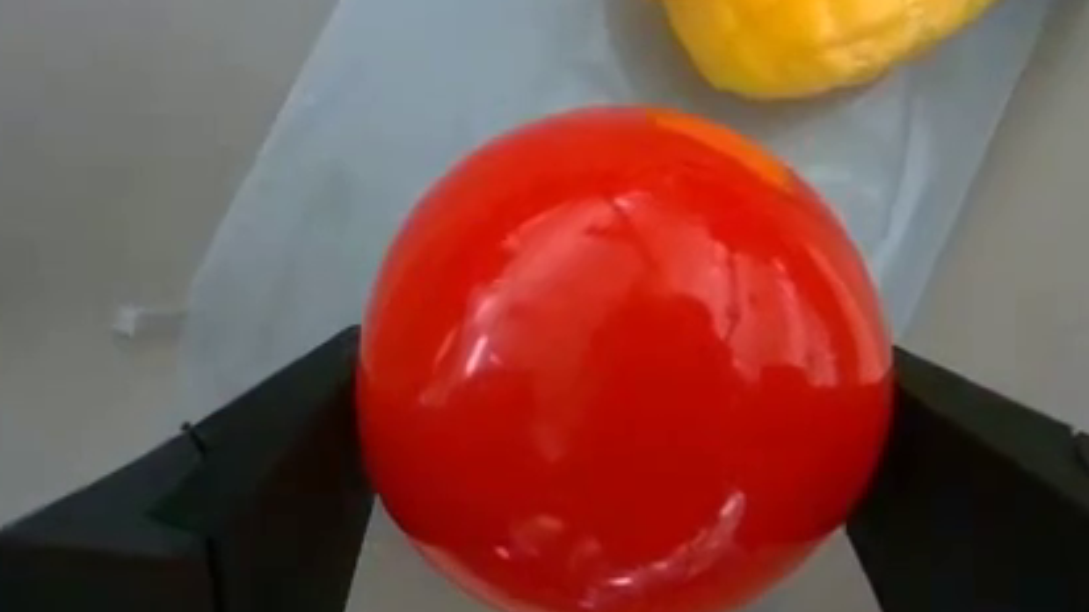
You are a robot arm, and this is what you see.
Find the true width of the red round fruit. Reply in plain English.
I'd put it at 5.2 centimetres.
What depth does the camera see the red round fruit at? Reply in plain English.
Around 7.6 centimetres.
